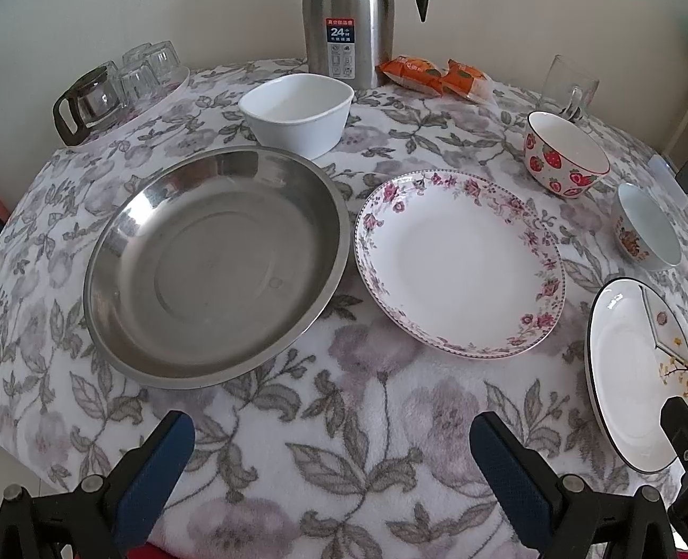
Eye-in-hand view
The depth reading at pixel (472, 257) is 10.4 in.
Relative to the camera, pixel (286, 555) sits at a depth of 5.9 in.
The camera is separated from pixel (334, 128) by 12.2 in.
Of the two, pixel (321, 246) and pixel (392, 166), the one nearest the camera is pixel (321, 246).
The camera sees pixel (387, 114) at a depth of 14.5 in.
